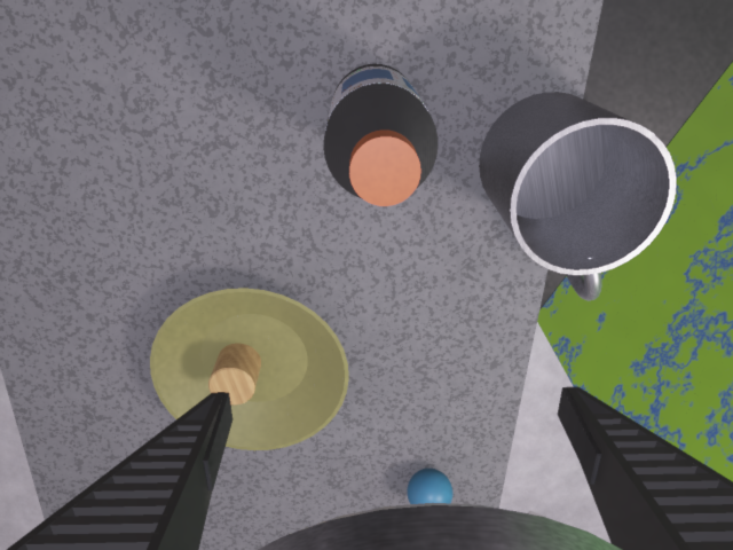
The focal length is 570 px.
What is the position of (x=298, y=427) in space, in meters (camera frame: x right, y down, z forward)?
(-0.055, 0.124, 0.462)

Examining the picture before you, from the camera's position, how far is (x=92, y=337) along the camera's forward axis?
44.3 cm

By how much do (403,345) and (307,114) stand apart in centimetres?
19.2

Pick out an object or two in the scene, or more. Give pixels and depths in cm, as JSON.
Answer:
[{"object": "cylinder", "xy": [236, 372], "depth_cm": 41.4}, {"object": "bottle", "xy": [379, 135], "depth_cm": 23.5}, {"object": "mug", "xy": [576, 185], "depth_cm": 39.1}, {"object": "ball", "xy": [430, 487], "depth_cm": 47.9}, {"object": "plate", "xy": [285, 372], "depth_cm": 45.7}]

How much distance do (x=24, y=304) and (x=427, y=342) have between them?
309 mm

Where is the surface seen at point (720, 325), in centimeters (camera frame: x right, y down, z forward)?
(42.5, 6.1, 68.2)

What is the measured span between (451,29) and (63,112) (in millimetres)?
254

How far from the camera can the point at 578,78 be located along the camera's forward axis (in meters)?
0.36

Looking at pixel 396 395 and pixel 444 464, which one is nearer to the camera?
pixel 396 395

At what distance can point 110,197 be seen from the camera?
39.4 cm

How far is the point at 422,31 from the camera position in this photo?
13.79 inches

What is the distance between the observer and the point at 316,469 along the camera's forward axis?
508 mm

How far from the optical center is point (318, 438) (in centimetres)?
49.2

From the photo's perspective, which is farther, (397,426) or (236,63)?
(397,426)

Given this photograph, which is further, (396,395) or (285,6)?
(396,395)

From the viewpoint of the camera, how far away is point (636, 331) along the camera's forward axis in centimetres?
80.8

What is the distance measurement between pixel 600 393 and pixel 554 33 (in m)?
0.61

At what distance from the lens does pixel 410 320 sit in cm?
44.2
